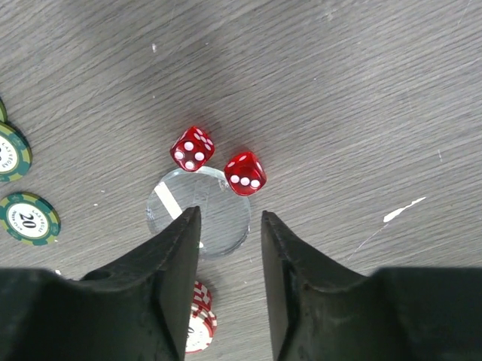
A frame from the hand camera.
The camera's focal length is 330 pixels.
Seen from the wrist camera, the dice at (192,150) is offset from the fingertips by 1.9 cm left.
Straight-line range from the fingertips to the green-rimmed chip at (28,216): 14.3 cm.
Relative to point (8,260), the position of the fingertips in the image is higher.
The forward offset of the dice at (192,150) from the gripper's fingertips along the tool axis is 3.5 cm.
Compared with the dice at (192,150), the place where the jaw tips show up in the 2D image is lower.
